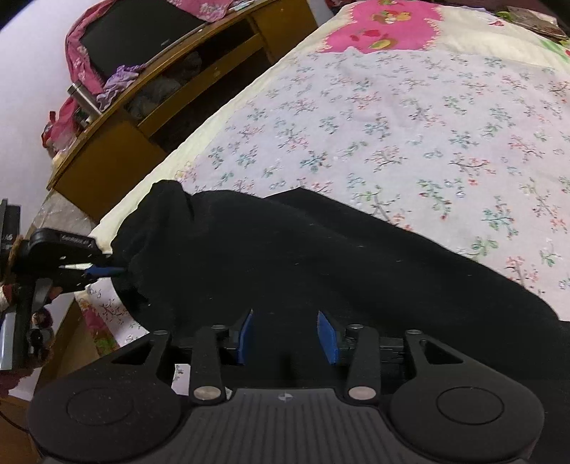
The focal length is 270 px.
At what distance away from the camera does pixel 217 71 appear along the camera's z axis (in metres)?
0.801

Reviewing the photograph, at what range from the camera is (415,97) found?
33.6cm

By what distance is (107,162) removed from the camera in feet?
2.408

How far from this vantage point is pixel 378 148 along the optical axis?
1.051 feet

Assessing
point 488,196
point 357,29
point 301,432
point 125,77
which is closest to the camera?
point 301,432

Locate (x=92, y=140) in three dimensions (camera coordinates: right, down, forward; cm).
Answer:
(-65.9, -37.5, 65.8)

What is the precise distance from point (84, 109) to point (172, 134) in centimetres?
38.4

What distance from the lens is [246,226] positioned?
261 millimetres

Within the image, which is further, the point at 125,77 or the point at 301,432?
the point at 125,77

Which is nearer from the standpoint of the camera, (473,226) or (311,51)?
(473,226)

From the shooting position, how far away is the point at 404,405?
1.92 inches

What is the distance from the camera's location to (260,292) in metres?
0.216

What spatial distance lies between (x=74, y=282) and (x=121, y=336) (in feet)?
0.342

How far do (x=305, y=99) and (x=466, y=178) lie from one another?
0.334 meters

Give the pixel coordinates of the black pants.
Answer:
[320, 257]

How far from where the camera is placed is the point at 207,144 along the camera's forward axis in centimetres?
48.1

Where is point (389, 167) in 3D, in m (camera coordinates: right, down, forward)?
(0.125, -0.102, 0.297)

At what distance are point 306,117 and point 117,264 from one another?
373 mm
